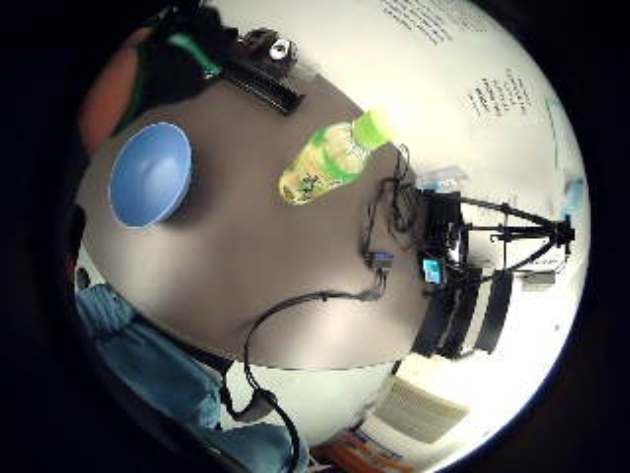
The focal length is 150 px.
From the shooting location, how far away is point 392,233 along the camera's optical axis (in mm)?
397

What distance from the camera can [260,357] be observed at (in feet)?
0.747

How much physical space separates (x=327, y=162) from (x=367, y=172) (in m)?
0.289

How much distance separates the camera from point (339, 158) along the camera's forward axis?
0.385 feet

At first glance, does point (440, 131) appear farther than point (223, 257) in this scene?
Yes

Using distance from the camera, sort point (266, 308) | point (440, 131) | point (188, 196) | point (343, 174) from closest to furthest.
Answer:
1. point (343, 174)
2. point (188, 196)
3. point (266, 308)
4. point (440, 131)

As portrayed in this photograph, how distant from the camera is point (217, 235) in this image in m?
0.215

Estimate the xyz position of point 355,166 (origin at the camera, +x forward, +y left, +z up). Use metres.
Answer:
(0.127, -0.032, 0.056)

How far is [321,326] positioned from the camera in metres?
0.294

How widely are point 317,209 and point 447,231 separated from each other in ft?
1.601

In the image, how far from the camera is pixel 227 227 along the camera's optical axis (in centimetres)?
22.3

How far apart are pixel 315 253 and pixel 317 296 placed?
9.3 centimetres

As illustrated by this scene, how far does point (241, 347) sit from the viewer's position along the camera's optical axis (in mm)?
215

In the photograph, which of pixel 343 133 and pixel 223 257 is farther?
pixel 223 257

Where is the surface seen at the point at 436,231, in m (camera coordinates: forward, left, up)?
(0.469, -0.438, -0.014)

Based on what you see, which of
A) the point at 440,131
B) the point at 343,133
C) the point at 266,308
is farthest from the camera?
the point at 440,131

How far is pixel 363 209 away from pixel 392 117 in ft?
0.998

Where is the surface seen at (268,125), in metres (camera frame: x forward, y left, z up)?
(0.258, 0.105, 0.212)

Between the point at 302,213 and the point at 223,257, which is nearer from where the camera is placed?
the point at 223,257

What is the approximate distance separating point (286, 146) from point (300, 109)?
0.117 metres

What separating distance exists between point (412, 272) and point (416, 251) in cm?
7.9

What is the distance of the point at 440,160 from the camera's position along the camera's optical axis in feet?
1.294

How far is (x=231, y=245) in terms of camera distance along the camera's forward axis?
225 millimetres
